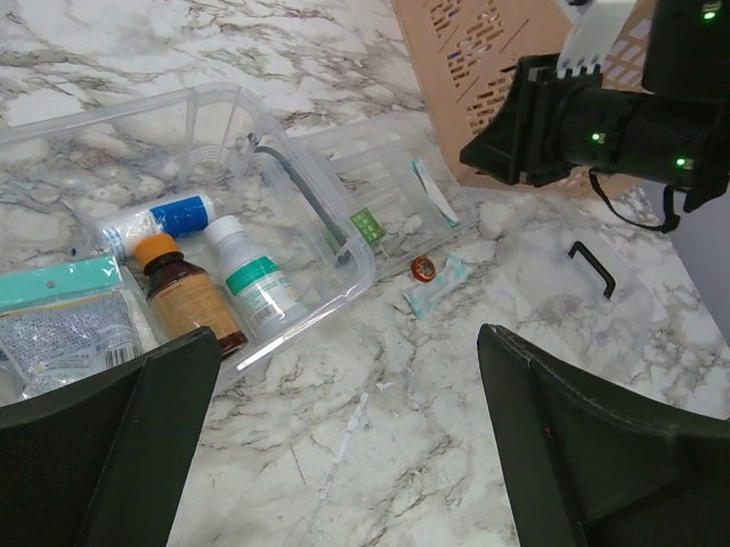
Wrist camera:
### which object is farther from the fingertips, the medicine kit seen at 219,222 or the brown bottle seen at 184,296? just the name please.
medicine kit

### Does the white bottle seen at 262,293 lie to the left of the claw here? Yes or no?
yes

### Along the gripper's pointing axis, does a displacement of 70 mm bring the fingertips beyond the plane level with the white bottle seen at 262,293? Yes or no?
no

